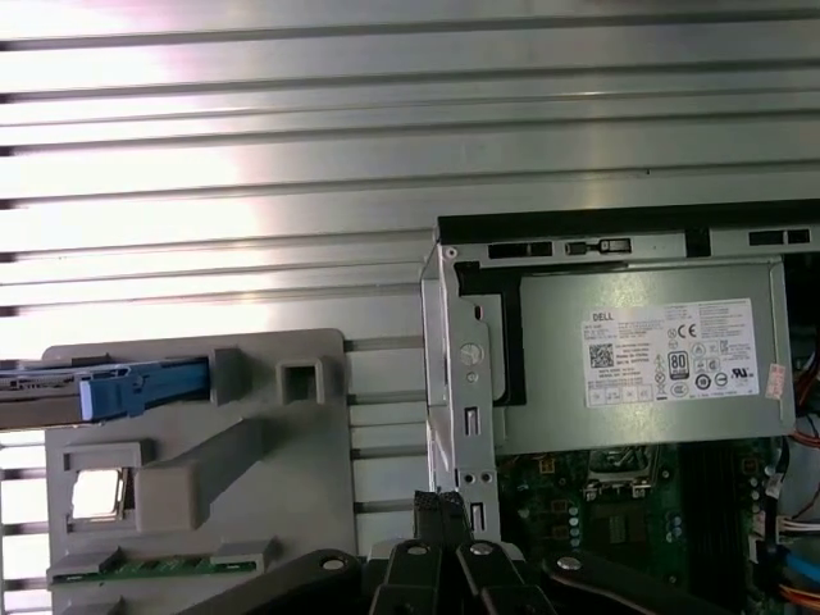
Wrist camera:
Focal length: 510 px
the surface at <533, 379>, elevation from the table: 6.2 inches.
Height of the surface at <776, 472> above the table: 1.0 inches.
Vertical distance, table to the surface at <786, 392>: 6.1 inches.
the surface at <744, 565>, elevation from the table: 0.7 inches.
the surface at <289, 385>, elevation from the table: 1.4 inches.
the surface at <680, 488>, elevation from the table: 0.6 inches.
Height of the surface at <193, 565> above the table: 0.8 inches.
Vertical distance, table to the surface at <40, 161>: 0.0 inches.
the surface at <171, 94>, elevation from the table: 0.0 inches.
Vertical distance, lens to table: 14.7 inches.
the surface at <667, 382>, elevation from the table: 6.1 inches.
